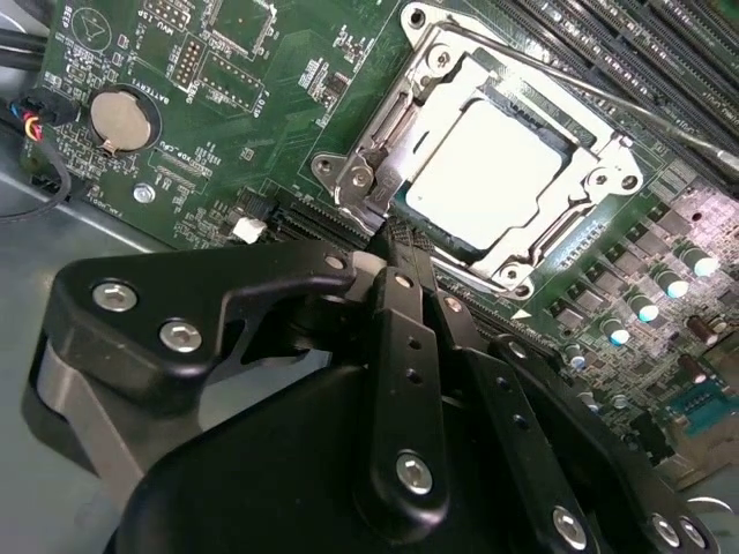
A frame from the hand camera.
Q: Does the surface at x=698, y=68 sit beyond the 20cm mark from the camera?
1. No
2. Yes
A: 1
